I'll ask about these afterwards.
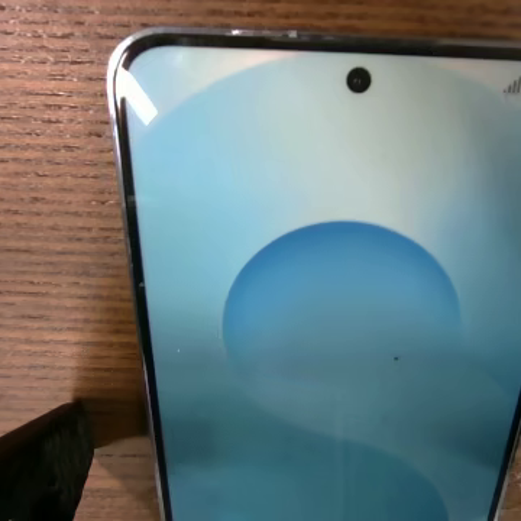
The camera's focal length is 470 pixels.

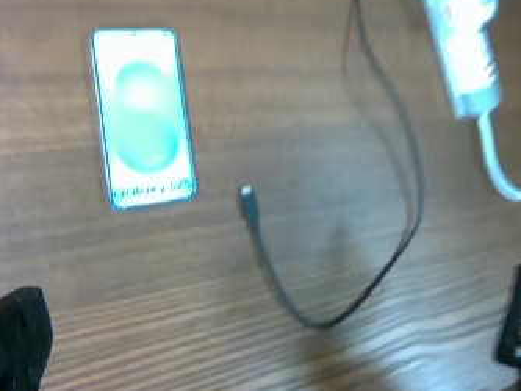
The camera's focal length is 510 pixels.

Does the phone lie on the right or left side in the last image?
left
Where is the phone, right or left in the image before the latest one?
right
